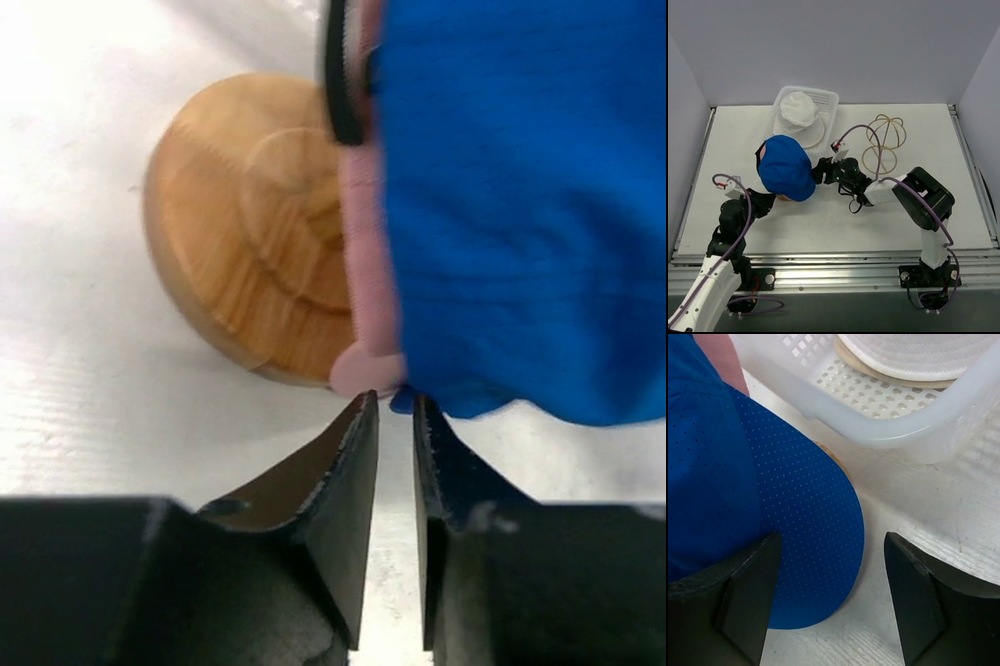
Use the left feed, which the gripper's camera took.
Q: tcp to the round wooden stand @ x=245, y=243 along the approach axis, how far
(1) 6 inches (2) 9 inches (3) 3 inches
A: (3)
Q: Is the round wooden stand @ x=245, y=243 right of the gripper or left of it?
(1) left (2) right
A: (1)
